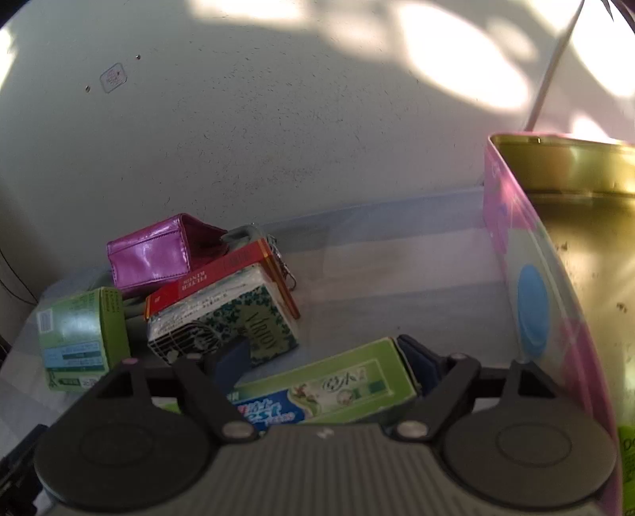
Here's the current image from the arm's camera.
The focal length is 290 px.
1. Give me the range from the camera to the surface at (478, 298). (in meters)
In camera coordinates, the surface at (478, 298) has a depth of 0.163 m.
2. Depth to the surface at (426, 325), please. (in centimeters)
The z-distance from the camera to the surface at (426, 325) is 16.1 cm.
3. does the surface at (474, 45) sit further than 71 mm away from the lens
Yes
